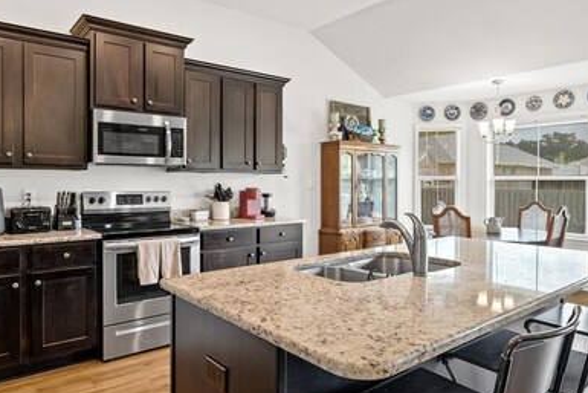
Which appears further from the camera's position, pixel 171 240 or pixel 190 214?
pixel 190 214

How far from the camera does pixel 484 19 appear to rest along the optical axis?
13.2 ft

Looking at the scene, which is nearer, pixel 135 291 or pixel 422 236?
pixel 422 236

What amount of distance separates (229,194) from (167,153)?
2.73ft

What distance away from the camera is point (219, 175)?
4293 mm

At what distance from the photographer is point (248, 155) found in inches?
165

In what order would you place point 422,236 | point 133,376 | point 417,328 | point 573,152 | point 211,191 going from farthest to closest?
point 573,152, point 211,191, point 133,376, point 422,236, point 417,328

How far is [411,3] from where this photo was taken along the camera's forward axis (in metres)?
4.16

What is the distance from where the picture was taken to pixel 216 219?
4.03 metres

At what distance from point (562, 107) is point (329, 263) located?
16.4ft

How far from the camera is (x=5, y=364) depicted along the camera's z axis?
2676 mm

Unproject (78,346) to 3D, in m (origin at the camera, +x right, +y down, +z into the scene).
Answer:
(-1.46, 1.01, 2.95)

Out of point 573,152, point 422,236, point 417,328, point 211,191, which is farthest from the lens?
point 573,152

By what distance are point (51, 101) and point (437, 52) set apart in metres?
3.78

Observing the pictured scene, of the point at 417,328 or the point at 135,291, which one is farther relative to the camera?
the point at 135,291

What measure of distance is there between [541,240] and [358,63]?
2.80 m

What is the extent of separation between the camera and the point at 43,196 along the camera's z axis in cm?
327

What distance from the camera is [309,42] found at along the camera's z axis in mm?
5101

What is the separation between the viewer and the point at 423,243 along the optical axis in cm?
180

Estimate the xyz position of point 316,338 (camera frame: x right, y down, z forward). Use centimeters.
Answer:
(5, 34, 109)

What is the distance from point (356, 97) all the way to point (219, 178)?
2284 millimetres

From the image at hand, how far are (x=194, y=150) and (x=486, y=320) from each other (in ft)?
9.94

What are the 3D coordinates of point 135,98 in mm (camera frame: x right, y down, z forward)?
(-1244, -766, 3324)
